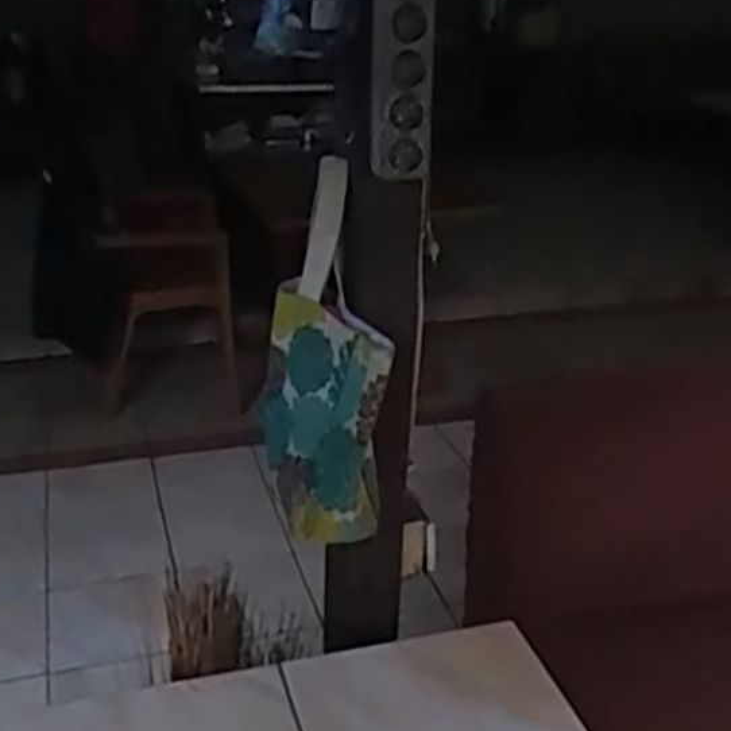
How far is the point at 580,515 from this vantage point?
6.327 feet

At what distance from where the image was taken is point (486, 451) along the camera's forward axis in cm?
196.1

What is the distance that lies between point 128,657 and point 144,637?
50mm

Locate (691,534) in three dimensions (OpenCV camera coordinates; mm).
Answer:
(611, 316, 1907)

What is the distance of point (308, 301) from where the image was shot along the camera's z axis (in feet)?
3.641

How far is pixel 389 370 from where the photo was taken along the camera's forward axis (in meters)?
1.045

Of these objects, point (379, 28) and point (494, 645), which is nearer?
point (379, 28)

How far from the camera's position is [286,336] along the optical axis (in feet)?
3.709

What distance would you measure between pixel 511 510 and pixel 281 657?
0.846 metres

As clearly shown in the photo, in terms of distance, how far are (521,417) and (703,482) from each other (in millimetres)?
374

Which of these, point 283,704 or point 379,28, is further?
point 283,704

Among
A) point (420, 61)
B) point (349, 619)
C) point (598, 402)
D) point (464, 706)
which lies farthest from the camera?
point (598, 402)

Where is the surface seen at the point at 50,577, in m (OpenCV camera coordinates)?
(-0.721, 0.485, 2.336)

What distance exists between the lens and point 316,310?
1103mm

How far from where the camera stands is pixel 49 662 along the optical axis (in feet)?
6.772

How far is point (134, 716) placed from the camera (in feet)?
3.727

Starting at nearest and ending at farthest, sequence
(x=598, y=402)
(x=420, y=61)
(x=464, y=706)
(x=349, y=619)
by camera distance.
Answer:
(x=420, y=61) < (x=464, y=706) < (x=349, y=619) < (x=598, y=402)

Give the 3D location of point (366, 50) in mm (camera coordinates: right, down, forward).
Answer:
(1, -332, 1057)

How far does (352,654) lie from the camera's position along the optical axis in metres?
1.187

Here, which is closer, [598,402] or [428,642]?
[428,642]

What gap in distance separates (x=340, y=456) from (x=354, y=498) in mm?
55

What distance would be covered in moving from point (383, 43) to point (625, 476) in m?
1.180

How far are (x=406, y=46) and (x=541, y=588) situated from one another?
121.3cm
